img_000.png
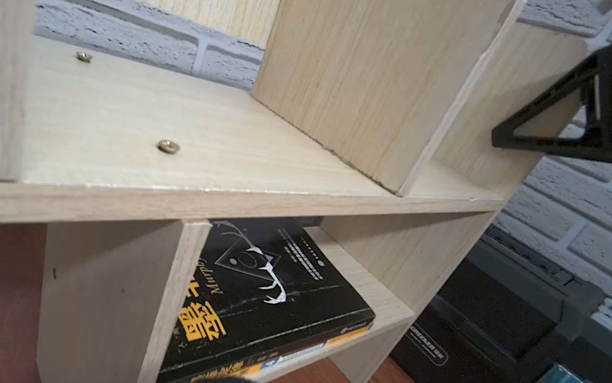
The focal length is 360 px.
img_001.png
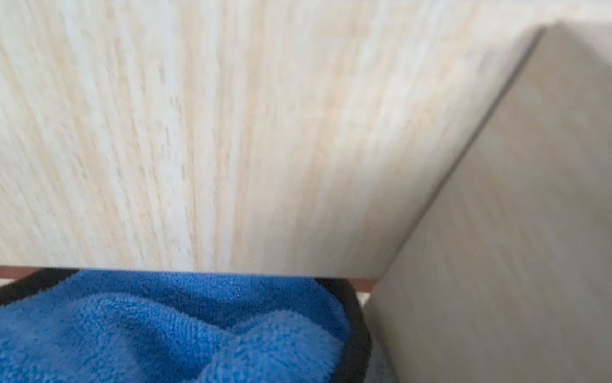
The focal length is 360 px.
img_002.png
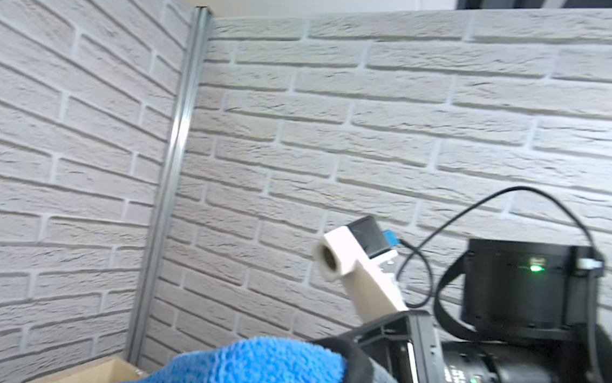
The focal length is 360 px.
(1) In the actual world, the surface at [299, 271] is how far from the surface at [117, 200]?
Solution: The 3D distance between the surface at [299, 271] and the surface at [117, 200] comes to 38.7cm.
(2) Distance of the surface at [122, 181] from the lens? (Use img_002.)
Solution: The distance from the camera to the surface at [122, 181] is 66.4cm.
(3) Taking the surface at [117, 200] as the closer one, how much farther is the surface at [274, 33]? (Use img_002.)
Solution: The additional distance from the camera to the surface at [274, 33], beyond the surface at [117, 200], is 14.7cm.
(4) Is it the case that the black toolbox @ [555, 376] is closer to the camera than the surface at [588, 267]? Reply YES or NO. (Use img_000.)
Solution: YES.
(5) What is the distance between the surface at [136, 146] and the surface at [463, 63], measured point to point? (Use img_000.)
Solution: Measured in 3D, the distance from the surface at [136, 146] to the surface at [463, 63] is 14.9cm.
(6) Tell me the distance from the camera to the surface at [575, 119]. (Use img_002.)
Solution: In camera coordinates, the surface at [575, 119] has a depth of 64.2cm.
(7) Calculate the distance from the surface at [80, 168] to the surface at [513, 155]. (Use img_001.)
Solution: As the crow flies, the surface at [80, 168] to the surface at [513, 155] is 10.2cm.
